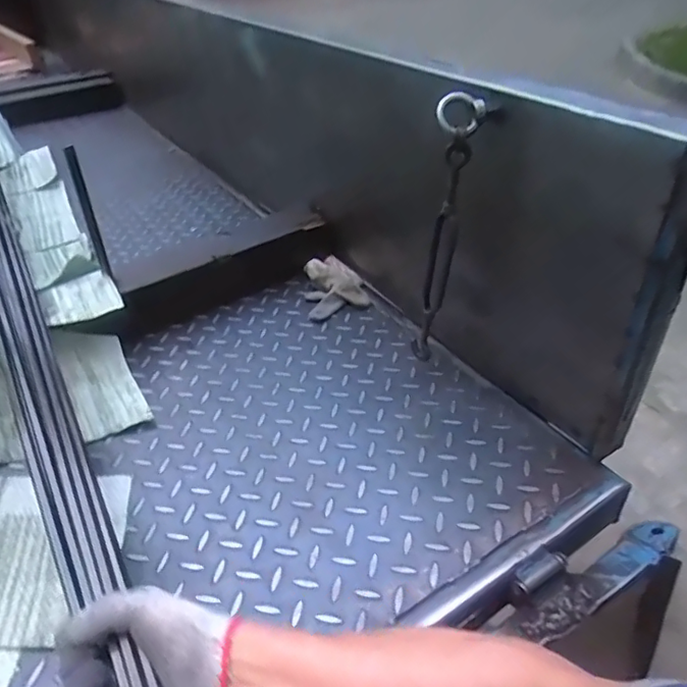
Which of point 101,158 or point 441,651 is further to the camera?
point 101,158

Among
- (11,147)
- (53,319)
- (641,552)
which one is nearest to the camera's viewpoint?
(641,552)

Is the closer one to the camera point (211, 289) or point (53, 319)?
point (53, 319)

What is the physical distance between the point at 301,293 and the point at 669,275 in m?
0.601

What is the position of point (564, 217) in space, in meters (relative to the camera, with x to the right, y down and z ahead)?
(0.219, -0.125, 0.566)

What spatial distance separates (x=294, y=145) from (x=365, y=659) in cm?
89.7

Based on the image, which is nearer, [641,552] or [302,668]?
[302,668]

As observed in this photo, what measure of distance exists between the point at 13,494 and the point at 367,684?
51.1cm

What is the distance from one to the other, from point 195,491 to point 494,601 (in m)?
0.356

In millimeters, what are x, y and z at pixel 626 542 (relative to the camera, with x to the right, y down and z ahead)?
(318, 224, 641)

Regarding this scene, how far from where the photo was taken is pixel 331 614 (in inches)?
21.99

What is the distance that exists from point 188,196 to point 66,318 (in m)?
0.600

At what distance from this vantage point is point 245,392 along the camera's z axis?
32.16 inches

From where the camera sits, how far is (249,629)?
1.398ft

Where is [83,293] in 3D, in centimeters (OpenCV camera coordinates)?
(-39.3, -7.6, 86.0)

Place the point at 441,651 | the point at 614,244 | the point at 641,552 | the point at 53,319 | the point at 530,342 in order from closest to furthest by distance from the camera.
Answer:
the point at 441,651 → the point at 614,244 → the point at 641,552 → the point at 530,342 → the point at 53,319

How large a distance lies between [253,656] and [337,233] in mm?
789

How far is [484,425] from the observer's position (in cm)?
73.8

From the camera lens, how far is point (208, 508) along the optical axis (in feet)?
2.163

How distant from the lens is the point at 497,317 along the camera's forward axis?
750 millimetres

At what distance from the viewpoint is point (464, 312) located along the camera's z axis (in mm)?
798

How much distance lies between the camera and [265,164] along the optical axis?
3.893 feet

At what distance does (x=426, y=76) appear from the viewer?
70.4 cm
